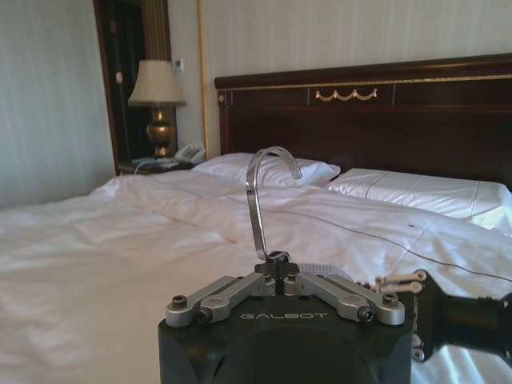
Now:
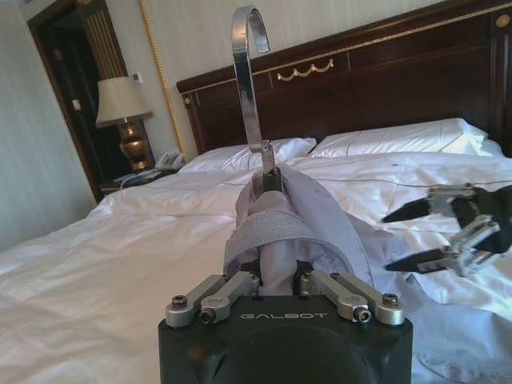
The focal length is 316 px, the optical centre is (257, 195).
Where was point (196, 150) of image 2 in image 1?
[219, 148]
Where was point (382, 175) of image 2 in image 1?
[393, 235]
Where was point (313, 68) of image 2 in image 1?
[354, 94]
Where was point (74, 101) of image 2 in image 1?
[117, 73]
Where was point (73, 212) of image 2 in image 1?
[92, 181]
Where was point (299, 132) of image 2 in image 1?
[326, 156]
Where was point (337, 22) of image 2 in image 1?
[391, 51]
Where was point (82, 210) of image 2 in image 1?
[100, 181]
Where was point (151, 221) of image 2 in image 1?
[143, 218]
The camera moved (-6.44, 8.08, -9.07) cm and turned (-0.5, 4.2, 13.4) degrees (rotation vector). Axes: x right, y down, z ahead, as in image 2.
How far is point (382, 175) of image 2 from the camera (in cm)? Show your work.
Same point in image 1: (393, 235)
Lens distortion: small
Without the rotation = (393, 235) rotated by (0.5, -4.2, -13.4) degrees = (371, 202)
Shift in y = 202 - 175 = 27 px
Pixels from centre = 202 - 195 = 7 px
Depth = (focal length * move down - pixels from centre * move ahead) / shift = (316 * 8.08 - 7 * (-9.07)) / 27 = (2553.28 - (-63.49)) / 27 = 2616.77 / 27 = 96.9 cm
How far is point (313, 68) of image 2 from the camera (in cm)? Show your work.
Same point in image 1: (354, 94)
Lens distortion: small
Without the rotation = (354, 94) rotated by (0.5, -4.2, -13.4) degrees = (304, 76)
Shift in x = 304 - 313 = -9 px, too small to triangulate
Depth by eye: about 180.4 cm
